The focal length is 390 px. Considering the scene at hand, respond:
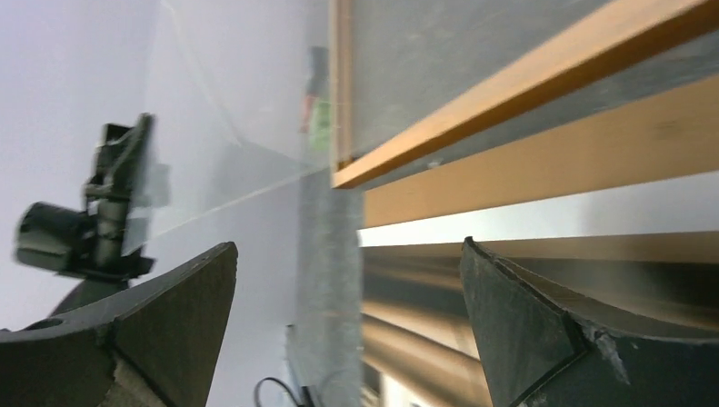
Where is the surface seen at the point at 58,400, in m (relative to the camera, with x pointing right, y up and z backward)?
(-0.047, -0.030, -0.059)

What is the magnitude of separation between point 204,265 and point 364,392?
1.016ft

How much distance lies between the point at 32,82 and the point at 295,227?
1.708ft

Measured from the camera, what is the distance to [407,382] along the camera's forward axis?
291 mm

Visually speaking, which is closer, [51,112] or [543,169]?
[543,169]

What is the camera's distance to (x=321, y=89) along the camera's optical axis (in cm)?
56.3

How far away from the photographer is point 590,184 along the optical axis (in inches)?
5.96

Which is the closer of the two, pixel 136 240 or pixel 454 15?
pixel 454 15

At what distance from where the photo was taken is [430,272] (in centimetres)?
26.4

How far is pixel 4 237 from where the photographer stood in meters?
0.67

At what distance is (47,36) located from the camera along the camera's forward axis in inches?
26.06

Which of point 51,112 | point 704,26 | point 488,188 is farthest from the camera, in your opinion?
point 51,112

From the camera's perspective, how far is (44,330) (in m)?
0.07

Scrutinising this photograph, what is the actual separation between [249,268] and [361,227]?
1.557 feet

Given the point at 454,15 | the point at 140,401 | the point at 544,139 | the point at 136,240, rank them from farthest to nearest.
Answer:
the point at 136,240, the point at 454,15, the point at 544,139, the point at 140,401

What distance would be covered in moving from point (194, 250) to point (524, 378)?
772 millimetres

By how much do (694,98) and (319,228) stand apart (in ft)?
1.62

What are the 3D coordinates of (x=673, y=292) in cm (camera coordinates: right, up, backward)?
(9.7, -2.8, -12.3)

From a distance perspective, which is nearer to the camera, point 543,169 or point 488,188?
point 543,169

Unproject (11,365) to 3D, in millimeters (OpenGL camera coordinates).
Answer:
(-45, -21, -50)

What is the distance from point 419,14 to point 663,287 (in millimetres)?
245

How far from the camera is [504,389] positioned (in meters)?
0.11

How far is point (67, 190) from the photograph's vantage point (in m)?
0.69
